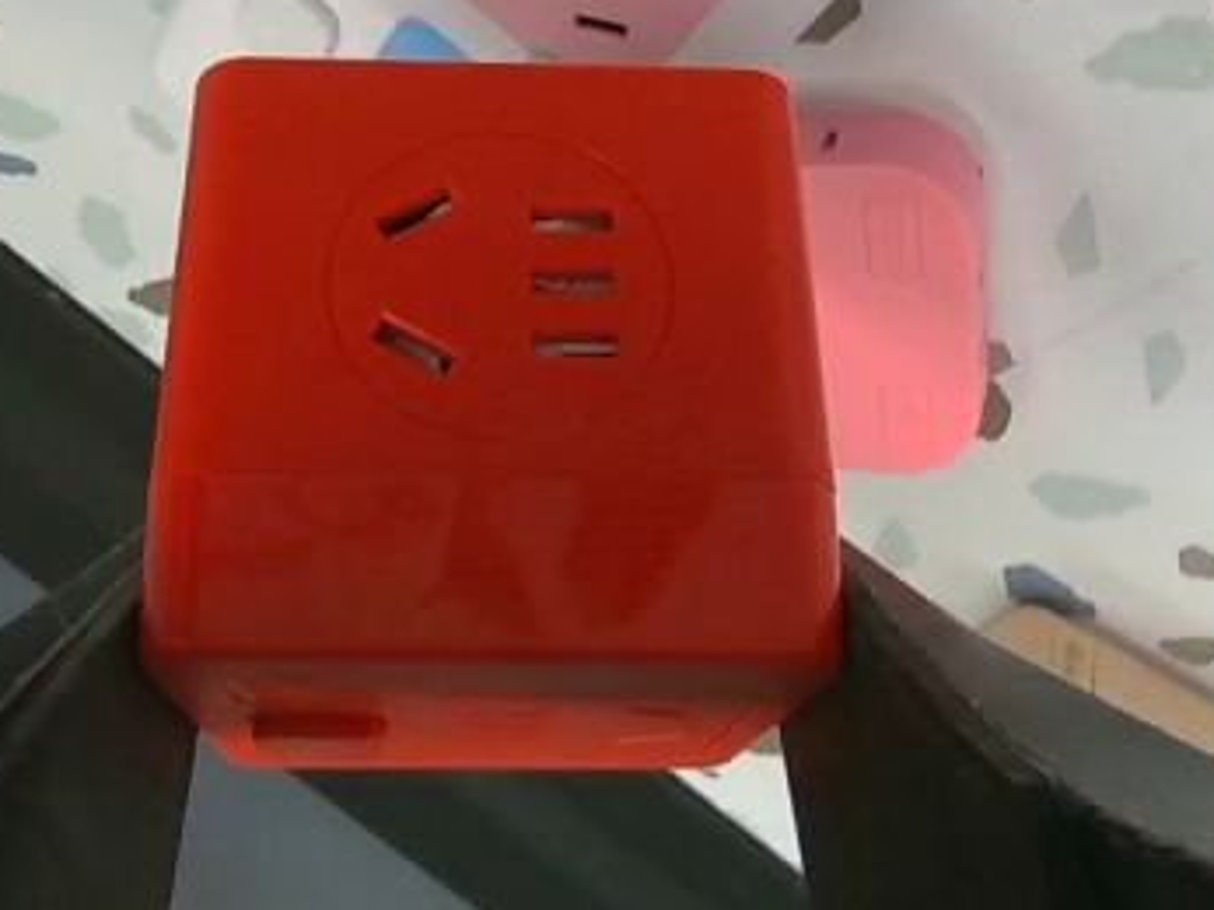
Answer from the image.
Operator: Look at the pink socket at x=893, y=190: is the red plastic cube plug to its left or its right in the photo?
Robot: Left
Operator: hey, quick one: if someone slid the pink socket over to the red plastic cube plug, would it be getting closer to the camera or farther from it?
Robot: Closer
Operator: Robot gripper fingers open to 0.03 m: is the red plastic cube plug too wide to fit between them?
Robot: Yes
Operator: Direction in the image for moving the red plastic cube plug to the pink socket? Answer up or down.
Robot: Up
